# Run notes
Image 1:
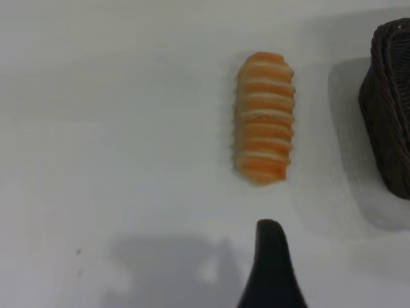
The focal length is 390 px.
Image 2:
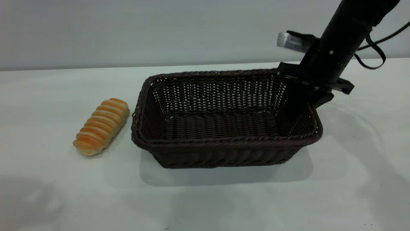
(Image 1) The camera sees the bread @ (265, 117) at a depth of 41.6 cm.
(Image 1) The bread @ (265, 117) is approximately 6.5 cm in width.
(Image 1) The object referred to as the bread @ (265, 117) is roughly 15.1 cm long.
